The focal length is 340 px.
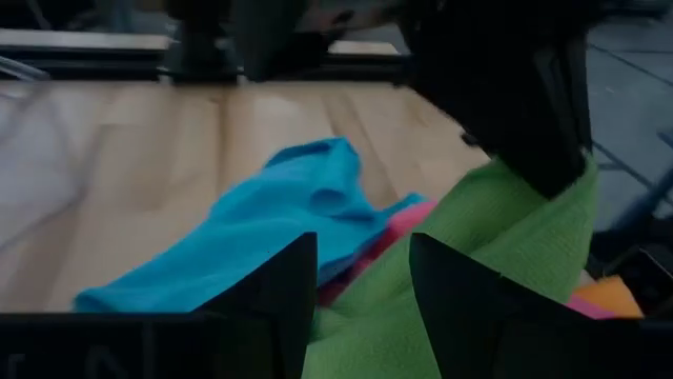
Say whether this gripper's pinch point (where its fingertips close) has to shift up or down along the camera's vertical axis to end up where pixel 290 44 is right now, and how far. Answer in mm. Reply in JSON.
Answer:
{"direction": "up", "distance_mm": 55}

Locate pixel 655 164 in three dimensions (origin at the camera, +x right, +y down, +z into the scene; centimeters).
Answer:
(202.5, -17.8, 215.4)

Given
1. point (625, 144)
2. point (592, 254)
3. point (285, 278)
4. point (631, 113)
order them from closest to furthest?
point (285, 278) → point (592, 254) → point (625, 144) → point (631, 113)

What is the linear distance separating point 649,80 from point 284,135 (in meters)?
4.38

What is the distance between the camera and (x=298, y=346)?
78 millimetres

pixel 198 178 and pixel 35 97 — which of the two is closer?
pixel 198 178

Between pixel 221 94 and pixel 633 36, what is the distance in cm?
530.6

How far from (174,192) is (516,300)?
337 millimetres

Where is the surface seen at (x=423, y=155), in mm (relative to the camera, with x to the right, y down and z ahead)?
(107, -47, 431)

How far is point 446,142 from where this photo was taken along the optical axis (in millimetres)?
459

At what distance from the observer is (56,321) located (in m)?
0.04

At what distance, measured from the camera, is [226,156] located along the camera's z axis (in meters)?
0.39

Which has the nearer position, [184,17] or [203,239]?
[203,239]

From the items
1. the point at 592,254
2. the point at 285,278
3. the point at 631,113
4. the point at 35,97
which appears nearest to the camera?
the point at 285,278

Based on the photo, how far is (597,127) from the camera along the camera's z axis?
2455mm

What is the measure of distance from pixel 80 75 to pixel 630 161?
2.78 meters

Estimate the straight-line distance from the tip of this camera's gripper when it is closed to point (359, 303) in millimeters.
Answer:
92

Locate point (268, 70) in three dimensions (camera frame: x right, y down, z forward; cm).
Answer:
(-1.8, -3.2, 8.9)

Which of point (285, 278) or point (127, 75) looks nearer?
point (285, 278)

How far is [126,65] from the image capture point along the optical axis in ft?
1.61

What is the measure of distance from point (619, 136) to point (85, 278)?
3088 millimetres

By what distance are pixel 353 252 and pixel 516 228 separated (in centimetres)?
12.1

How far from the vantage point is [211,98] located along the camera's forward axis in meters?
0.48

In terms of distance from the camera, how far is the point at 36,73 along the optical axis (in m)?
0.46

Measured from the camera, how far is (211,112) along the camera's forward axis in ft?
1.49

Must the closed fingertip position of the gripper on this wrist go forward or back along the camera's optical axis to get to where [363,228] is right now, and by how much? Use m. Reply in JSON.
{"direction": "forward", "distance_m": 0.174}

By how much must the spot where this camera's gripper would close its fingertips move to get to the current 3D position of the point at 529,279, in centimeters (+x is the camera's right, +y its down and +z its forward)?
(5.8, 1.2, 1.1)
